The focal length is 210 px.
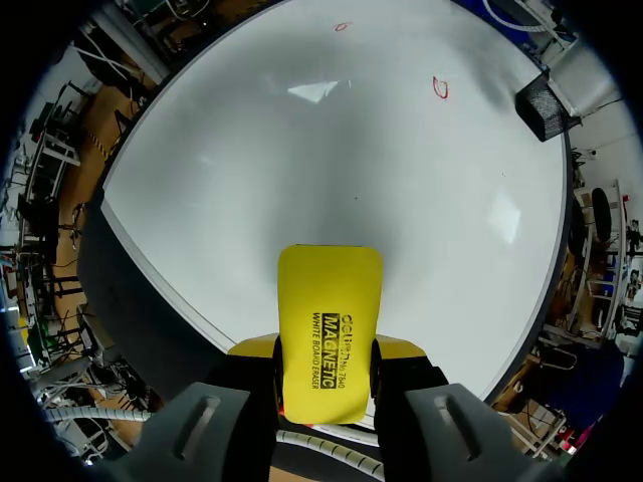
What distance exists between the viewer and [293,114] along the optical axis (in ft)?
0.54

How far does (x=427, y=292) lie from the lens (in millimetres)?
163

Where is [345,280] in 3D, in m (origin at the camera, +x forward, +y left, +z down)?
(0.089, -0.008, 0.015)

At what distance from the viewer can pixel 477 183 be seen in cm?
16.5

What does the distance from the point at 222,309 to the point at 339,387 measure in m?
0.12

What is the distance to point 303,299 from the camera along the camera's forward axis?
0.285 feet

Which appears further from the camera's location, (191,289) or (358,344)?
(191,289)

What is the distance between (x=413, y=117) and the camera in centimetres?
16.5

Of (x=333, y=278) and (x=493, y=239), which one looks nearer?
(x=333, y=278)

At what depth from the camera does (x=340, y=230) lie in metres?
0.16

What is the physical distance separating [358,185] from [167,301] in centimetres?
21.0

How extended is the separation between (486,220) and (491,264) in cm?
4.4

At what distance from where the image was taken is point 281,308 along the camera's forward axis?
8.8 cm

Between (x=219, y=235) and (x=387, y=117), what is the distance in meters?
0.18

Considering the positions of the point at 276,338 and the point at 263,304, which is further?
the point at 263,304

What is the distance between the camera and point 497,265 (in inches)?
6.46

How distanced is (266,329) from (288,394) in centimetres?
8.2

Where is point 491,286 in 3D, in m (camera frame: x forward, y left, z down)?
(0.164, -0.167, 0.041)

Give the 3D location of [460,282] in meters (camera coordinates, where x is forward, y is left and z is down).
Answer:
(0.163, -0.122, 0.033)

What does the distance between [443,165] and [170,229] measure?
0.26 m

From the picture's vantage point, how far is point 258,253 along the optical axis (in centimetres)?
16.2
